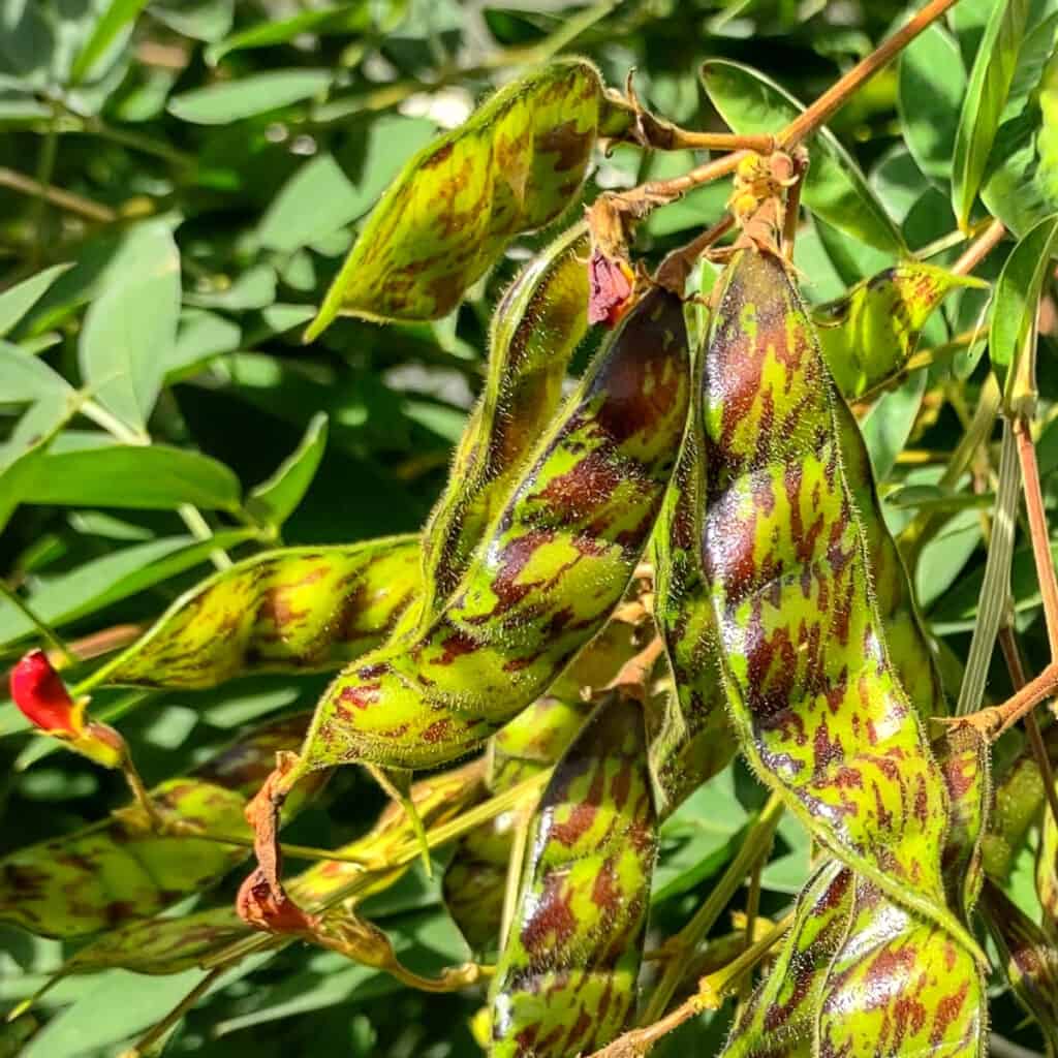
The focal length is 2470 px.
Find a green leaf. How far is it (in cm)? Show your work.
Pixel: (134, 478)
Opposite edges: (35, 476), (238, 480)
Span in the image = √((238 - 35)² + (480 - 476)²) = 203 px
Physical span ≈ 2.3 cm
Distance from the camera = focal length × physical span / span in the image = 2470 × 2.3 / 203 = 28.0 cm
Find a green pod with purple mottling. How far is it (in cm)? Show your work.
Pixel: (807, 599)
Opposite edges: (734, 260), (971, 948)
Span in the image = √((971 - 734)² + (948 - 260)²) = 728 px
Physical span ≈ 6.4 cm
Distance from the camera = focal length × physical span / span in the image = 2470 × 6.4 / 728 = 21.7 cm
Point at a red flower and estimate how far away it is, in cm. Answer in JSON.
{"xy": [44, 696], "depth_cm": 24.8}
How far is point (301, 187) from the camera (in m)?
0.321
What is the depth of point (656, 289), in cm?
22.3
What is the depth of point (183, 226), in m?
0.342
